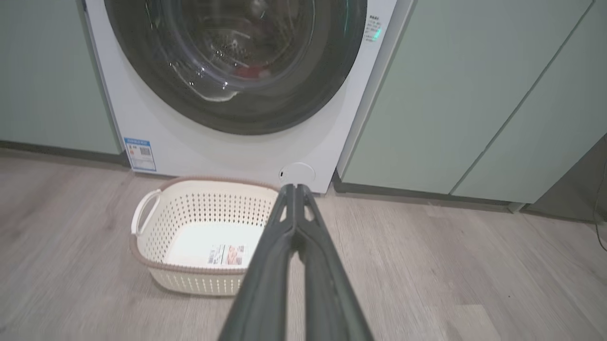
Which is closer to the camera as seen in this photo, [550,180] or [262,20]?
[262,20]

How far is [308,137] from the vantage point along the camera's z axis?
628mm

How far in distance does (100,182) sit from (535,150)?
137.1cm

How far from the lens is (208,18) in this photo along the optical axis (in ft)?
1.533

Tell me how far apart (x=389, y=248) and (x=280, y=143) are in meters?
0.445

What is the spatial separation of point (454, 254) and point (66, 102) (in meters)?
1.157

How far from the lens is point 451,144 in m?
0.679

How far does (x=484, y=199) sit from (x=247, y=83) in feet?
3.132

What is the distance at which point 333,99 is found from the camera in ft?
1.839

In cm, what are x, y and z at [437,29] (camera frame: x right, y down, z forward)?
(28.5, -28.9, 47.8)

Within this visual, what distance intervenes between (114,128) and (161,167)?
0.155m

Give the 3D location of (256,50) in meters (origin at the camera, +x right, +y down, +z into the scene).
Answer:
(-0.101, -0.253, 0.506)

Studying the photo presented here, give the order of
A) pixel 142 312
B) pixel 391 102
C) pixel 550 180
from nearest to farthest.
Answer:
pixel 142 312 → pixel 391 102 → pixel 550 180

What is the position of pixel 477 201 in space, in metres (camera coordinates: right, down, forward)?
(0.706, 0.150, 0.919)

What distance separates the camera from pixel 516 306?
0.606 m

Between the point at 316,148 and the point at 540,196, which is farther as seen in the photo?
the point at 540,196

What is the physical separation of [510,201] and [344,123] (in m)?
0.800

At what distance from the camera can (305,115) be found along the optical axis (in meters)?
0.544

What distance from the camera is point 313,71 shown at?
19.25 inches

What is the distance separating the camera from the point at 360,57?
0.500m

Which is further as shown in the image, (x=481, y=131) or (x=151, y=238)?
(x=481, y=131)

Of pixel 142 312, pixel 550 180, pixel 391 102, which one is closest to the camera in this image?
pixel 142 312

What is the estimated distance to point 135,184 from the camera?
0.689 m
